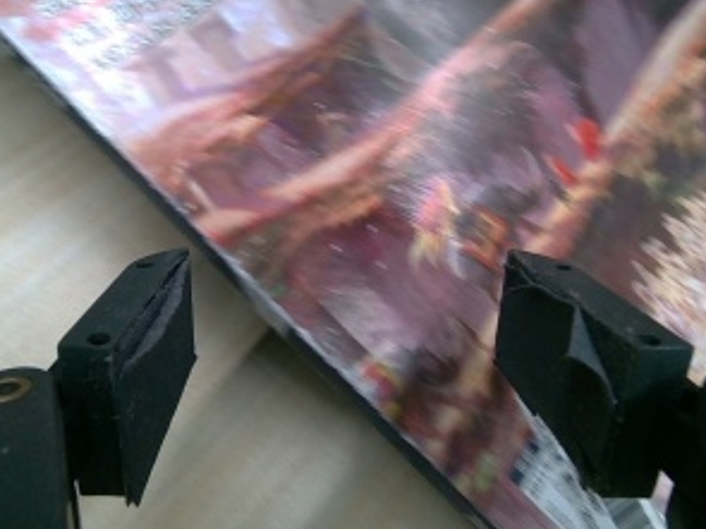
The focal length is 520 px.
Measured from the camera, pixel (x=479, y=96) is 13.5 cm away.
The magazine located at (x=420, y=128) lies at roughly 12.6 cm from the camera.
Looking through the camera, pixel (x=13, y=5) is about 10.1 cm away.
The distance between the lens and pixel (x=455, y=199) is 11.9 cm.
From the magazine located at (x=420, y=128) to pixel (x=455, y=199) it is 2.1 cm.
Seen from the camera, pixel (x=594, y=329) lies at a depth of 7.3 cm.
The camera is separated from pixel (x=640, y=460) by 6.9 cm.
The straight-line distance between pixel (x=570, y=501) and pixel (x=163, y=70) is 11.9 cm.
